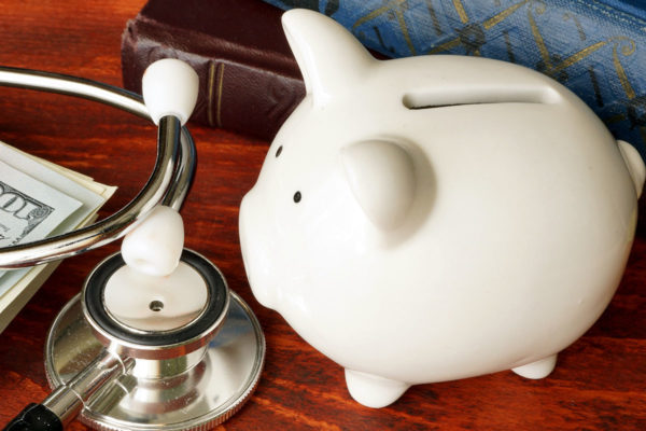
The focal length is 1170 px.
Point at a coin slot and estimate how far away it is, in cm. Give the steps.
Position in the image: (478, 97)
Endpoints: (402, 99), (558, 94)
Size in pixels = √((558 − 402)² + (99 − 94)²) = 156 px
True size ≈ 3.2 cm
Depth = focal length × true size / size in pixels = 1170 × 3.2 / 156 = 24.0 cm
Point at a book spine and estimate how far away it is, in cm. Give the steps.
Position in the image: (219, 81)
Endpoints: (122, 40), (290, 111)
Size in pixels = √((290 − 122)² + (111 − 40)²) = 182 px
True size ≈ 4.9 cm
Depth = focal length × true size / size in pixels = 1170 × 4.9 / 182 = 31.5 cm
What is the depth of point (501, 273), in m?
0.222
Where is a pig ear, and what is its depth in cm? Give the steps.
Position in the image: (324, 53)
Endpoints: (292, 10), (349, 86)
Size in pixels = √((349 − 292)² + (86 − 10)²) = 95 px
True size ≈ 2.0 cm
Depth = focal length × true size / size in pixels = 1170 × 2.0 / 95 = 24.6 cm
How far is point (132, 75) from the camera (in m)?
0.324
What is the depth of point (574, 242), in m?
0.226
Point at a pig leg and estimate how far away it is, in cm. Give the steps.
Position in the image: (374, 389)
Endpoints: (346, 383), (401, 394)
Size in pixels = √((401 − 346)² + (394 − 383)²) = 56 px
True size ≈ 1.2 cm
Depth = focal length × true size / size in pixels = 1170 × 1.2 / 56 = 25.1 cm
